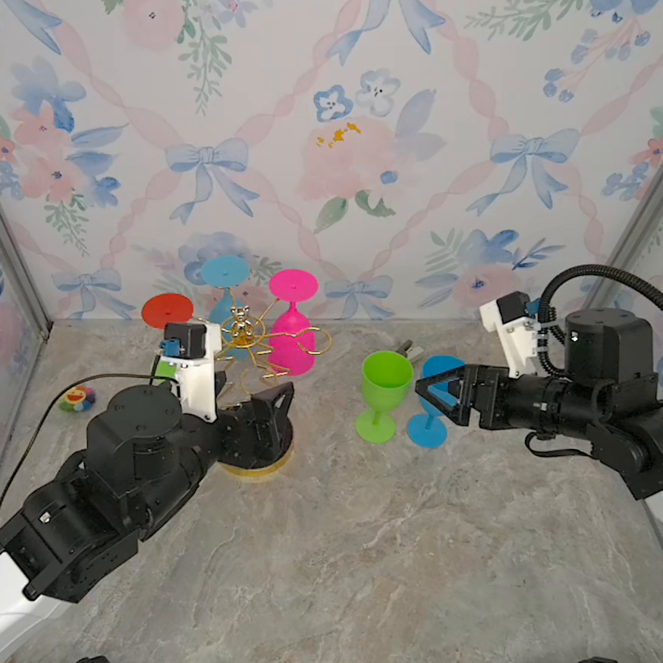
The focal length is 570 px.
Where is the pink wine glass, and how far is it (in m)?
(292, 334), 0.809 m
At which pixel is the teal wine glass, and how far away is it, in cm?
(224, 273), 88.1 cm
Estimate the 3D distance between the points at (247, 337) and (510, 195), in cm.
59.0
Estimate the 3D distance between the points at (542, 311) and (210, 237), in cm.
69.3
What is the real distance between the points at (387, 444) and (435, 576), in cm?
24.9
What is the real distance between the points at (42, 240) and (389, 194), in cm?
67.3
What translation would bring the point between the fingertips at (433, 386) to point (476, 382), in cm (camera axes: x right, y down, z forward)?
1.9, -0.5, -9.5
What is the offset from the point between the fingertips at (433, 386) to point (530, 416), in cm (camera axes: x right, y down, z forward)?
7.0, 3.0, -10.6
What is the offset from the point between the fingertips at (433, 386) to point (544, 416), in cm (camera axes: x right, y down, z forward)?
7.9, 2.9, -11.7
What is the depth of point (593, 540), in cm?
92.7
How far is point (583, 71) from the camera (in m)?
0.874
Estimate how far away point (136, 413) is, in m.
0.434
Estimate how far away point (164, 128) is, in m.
0.940
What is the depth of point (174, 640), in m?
0.830
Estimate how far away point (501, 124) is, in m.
0.938
